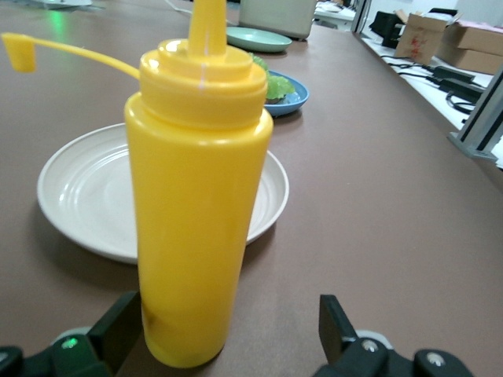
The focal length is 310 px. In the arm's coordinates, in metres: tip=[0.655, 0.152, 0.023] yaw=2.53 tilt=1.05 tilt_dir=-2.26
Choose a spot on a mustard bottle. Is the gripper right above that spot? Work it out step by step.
Mustard bottle: at (200, 125)
Where the gripper would land: (233, 300)
Gap right in the image ~ -0.020 m
Gap up in the image ~ -0.017 m (measured parallel to the ground, though from here the point appears above the landing spot)
Image right, in the arm's axes = (cos(yaw), sin(yaw)) = (cos(2.53), sin(2.53)) = (-0.819, 0.574)
Image up, in the arm's axes = (-sin(yaw), cos(yaw)) = (-0.574, -0.819)
Move = gap right * image right + gap up * image up = -0.020 * (-0.819, 0.574) + (-0.017) * (-0.574, -0.819) = (0.026, 0.002) m
New position = tip + move = (0.655, 0.152) + (0.026, 0.002) = (0.681, 0.154) m
Length of the move = sqrt(0.026**2 + 0.002**2) = 0.026 m
Lined up (within 0.02 m)? 0.026 >= 0.02, so no
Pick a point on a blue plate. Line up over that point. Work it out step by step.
Blue plate: at (284, 107)
Where the gripper would land: (233, 300)
Gap right in the image ~ 0.060 m
Gap up in the image ~ 0.315 m
Image right, in the arm's axes = (cos(yaw), sin(yaw)) = (cos(2.53), sin(2.53)) = (-0.819, 0.574)
Image up, in the arm's axes = (-sin(yaw), cos(yaw)) = (-0.574, -0.819)
Move = gap right * image right + gap up * image up = 0.060 * (-0.819, 0.574) + 0.315 * (-0.574, -0.819) = (-0.230, -0.224) m
New position = tip + move = (0.655, 0.152) + (-0.230, -0.224) = (0.425, -0.072) m
Length of the move = sqrt((-0.230)**2 + (-0.224)**2) = 0.321 m
Lined up to begin with (within 0.02 m)? 0.321 >= 0.02, so no
